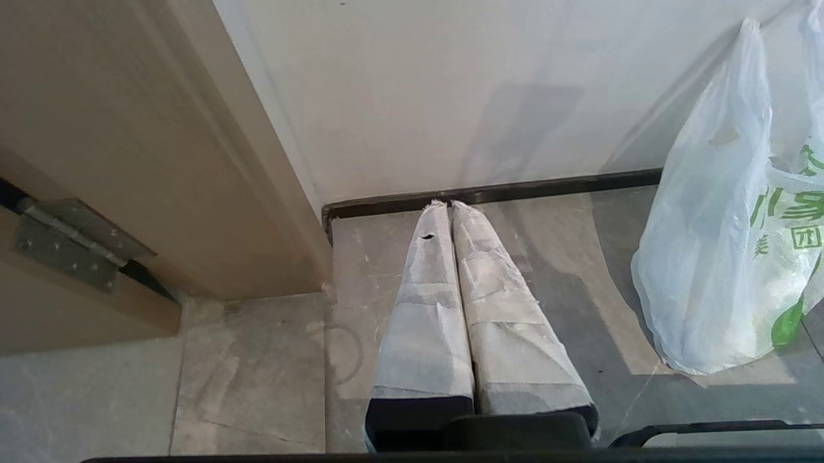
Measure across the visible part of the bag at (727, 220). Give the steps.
Actual size ≈ 43.3 cm
Endpoints: (727, 62), (727, 367)
Size in the image = 367 - 62 = 305 px
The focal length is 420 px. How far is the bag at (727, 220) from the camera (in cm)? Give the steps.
Distance from the camera = focal length × actual size / size in the image = 420 × 43.3 / 305 = 59.6 cm
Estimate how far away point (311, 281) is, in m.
0.71
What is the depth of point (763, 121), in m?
0.49
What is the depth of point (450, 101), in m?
0.59
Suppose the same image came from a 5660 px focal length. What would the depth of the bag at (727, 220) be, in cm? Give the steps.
Distance from the camera = focal length × actual size / size in the image = 5660 × 43.3 / 305 = 803.5 cm
